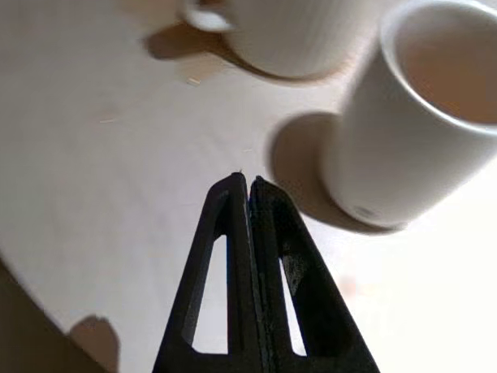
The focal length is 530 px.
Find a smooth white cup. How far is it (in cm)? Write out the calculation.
Position in the image: (450, 95)
Edge pixels: (388, 227), (489, 8)
Apparent size = √((489 - 388)² + (227 - 8)²) = 241 px
Actual size ≈ 11.6 cm
Depth = focal length × actual size / apparent size = 530 × 11.6 / 241 = 25.5 cm
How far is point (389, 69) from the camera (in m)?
0.225
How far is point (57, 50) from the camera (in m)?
0.339
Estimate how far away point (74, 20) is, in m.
0.353
